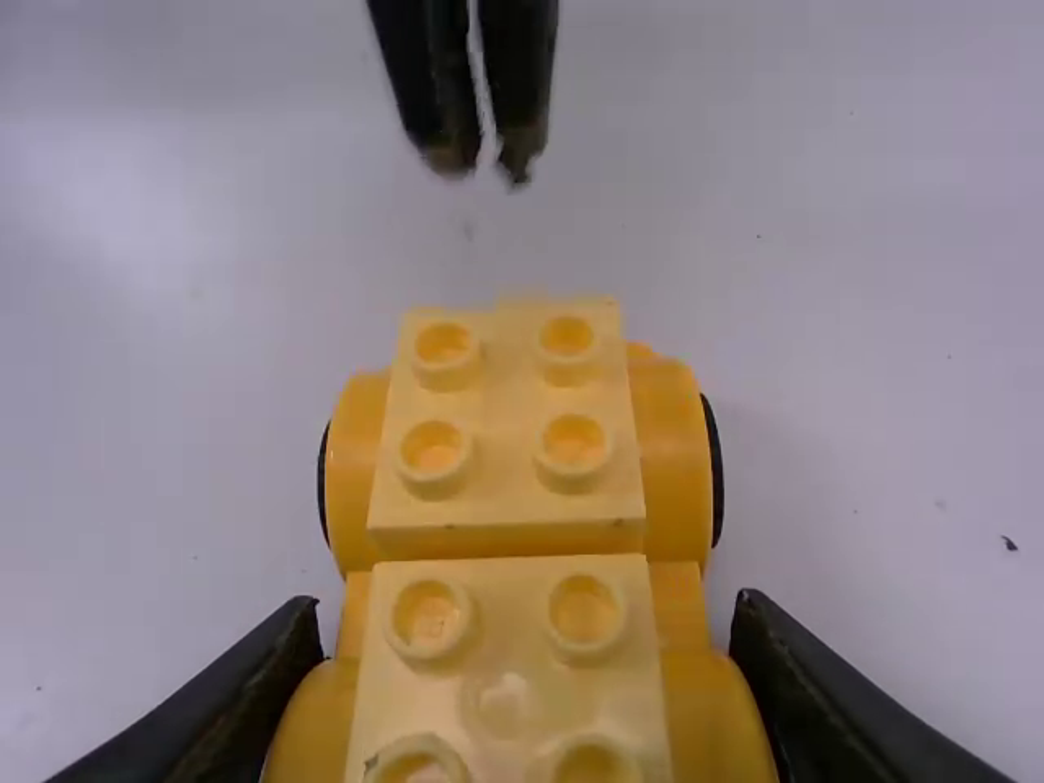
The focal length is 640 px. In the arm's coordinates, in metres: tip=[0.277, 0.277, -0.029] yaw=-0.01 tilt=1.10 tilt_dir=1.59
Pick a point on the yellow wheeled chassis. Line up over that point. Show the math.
Yellow wheeled chassis: at (509, 473)
Spot straight below the gripper: (528, 633)
Error right in the image ~ 0.000 m
Error up in the image ~ 0.008 m
Image right, in the arm's axes = (cos(yaw), sin(yaw)) = (cos(-0.01), sin(-0.01)) = (1.000, -0.010)
Image up, in the arm's axes = (-sin(yaw), cos(yaw)) = (0.010, 1.000)
Move = error right * image right + error up * image up = 0.000 * (1.000, -0.010) + 0.008 * (0.010, 1.000) = (0.000, 0.008) m
Target = tip + move = (0.277, 0.277) + (0.000, 0.008) = (0.277, 0.285) m
Length of the move = sqrt(0.000**2 + 0.008**2) = 0.008 m
Lined up before the move (within 0.02 m)? 0.008 < 0.02, so yes
